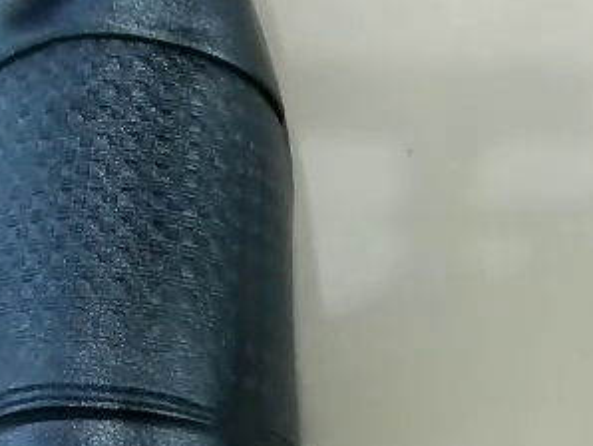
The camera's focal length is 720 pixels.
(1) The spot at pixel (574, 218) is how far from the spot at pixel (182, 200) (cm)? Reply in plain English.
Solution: The 3D distance between the spot at pixel (182, 200) and the spot at pixel (574, 218) comes to 10.5 cm.
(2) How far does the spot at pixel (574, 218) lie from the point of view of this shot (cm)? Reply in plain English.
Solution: Seen from the camera, the spot at pixel (574, 218) lies at a depth of 18.0 cm.
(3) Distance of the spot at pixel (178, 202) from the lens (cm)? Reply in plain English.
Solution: The spot at pixel (178, 202) sits 13.1 cm from the camera.
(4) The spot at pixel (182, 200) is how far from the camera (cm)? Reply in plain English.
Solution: The spot at pixel (182, 200) lies at roughly 13.1 cm from the camera.
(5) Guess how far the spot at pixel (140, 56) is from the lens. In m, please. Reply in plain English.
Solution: From where the picture was taken, the spot at pixel (140, 56) is about 0.137 m away.
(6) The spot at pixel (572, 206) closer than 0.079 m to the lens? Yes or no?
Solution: no
